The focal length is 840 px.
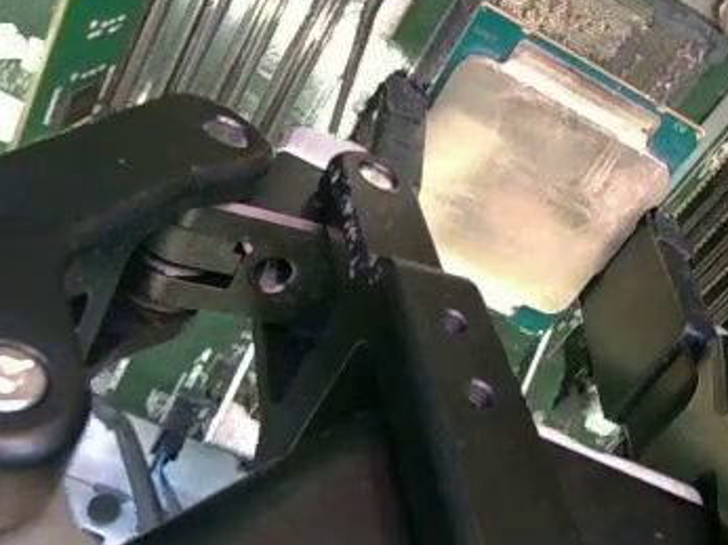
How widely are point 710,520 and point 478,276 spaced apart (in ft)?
0.235

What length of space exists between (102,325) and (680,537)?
0.066 m

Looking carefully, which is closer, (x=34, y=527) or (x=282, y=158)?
(x=34, y=527)

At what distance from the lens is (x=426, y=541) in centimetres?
6.7

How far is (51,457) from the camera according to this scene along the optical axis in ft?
0.207

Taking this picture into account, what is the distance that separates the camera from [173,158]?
0.097 meters

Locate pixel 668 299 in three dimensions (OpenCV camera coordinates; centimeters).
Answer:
(4.8, 0.4, 12.7)

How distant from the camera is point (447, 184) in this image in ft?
0.465

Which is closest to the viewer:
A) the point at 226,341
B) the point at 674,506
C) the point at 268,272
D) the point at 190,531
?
the point at 190,531

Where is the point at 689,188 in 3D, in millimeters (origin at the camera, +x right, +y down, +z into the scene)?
(73, -19, 180)

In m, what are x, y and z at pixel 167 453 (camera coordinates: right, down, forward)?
(-0.051, 0.047, 0.228)

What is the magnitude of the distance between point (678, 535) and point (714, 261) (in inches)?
4.77

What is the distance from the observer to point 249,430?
0.801 ft

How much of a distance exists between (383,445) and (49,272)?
0.107 feet

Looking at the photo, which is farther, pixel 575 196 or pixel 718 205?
pixel 718 205

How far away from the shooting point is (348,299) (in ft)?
0.317

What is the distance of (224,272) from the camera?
4.17 inches

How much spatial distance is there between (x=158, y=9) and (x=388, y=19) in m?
0.045

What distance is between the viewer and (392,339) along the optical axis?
83mm

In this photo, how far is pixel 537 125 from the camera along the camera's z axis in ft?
0.440

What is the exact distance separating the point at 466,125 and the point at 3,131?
11.3 cm

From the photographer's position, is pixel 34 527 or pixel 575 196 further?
pixel 575 196

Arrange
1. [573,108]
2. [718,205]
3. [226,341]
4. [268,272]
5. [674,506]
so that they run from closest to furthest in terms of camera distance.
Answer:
[674,506]
[268,272]
[573,108]
[718,205]
[226,341]
